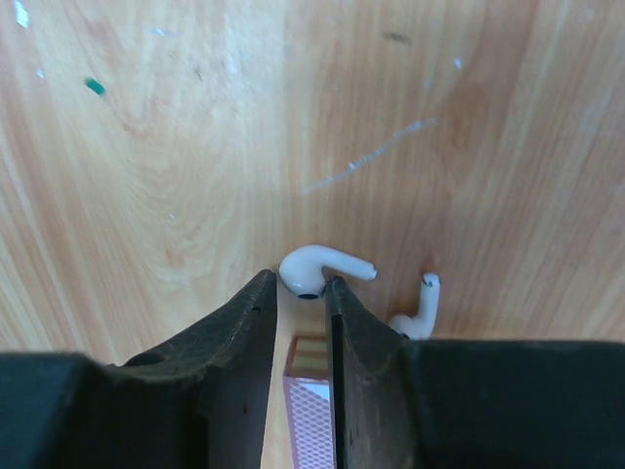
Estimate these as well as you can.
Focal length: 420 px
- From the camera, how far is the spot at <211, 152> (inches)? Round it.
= 5
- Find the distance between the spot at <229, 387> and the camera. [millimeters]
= 77
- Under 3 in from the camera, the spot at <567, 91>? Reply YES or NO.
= NO.
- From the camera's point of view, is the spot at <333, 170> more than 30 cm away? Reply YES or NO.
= NO.
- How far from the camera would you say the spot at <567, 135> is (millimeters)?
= 113
